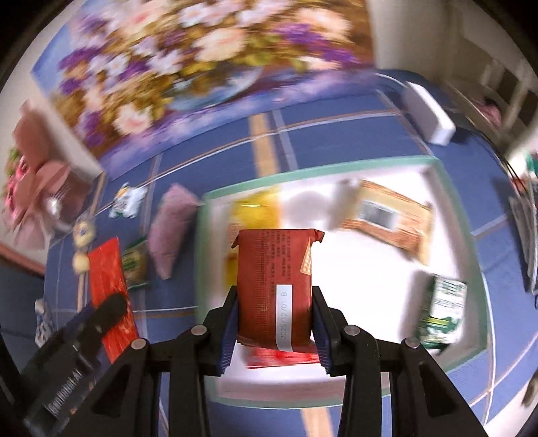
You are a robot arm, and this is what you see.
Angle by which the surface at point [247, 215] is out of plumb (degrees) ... 76 degrees
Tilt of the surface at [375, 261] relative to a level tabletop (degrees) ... 0 degrees
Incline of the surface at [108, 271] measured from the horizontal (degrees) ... 19 degrees
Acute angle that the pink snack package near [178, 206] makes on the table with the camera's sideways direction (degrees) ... 62 degrees
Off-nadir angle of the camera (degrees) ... 28 degrees
